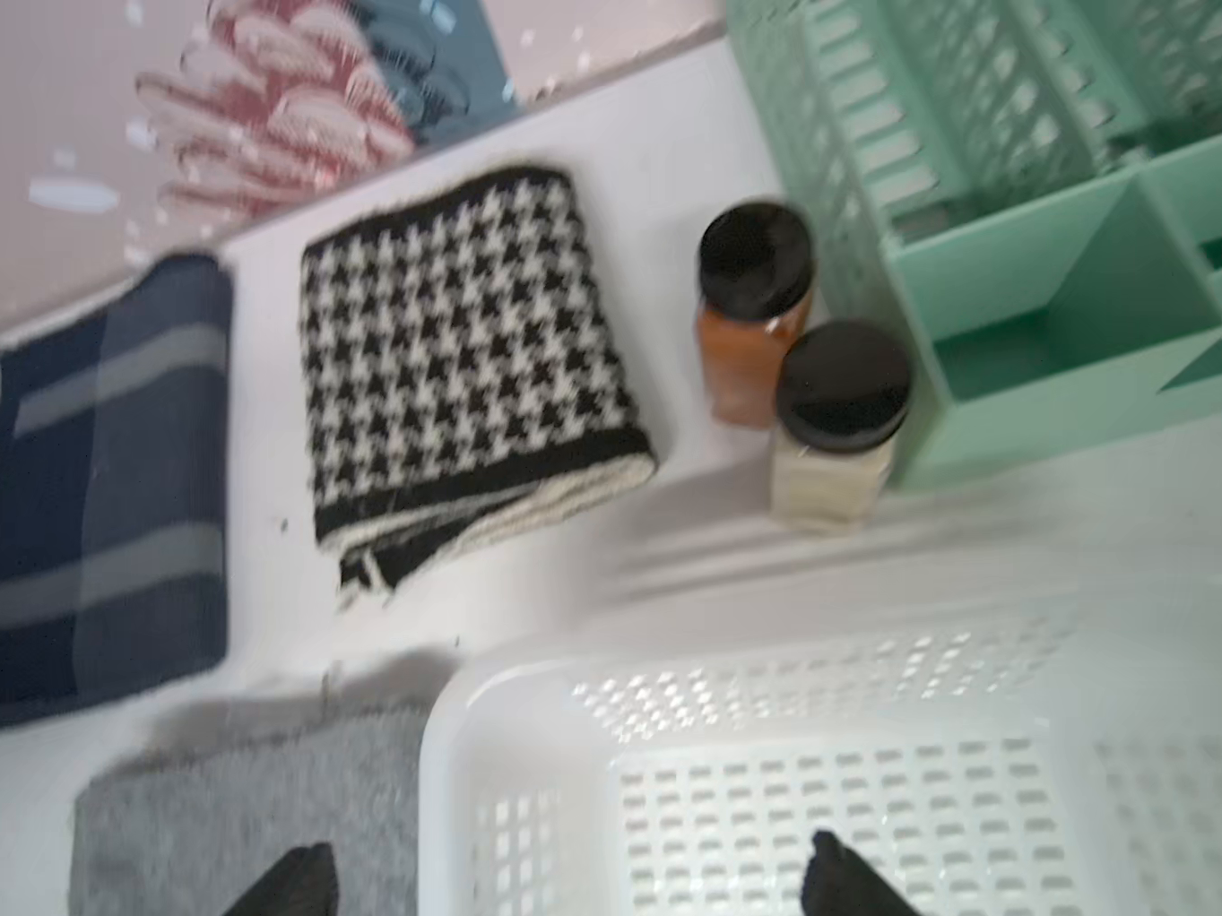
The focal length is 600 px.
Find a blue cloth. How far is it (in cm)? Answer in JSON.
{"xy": [91, 602], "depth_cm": 39.6}
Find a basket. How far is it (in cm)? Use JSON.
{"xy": [1108, 756], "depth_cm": 22.7}
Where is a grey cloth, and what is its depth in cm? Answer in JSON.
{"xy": [187, 826], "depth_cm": 30.0}
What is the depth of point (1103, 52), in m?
0.303
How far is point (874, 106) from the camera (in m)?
0.342
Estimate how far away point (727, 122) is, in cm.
37.9
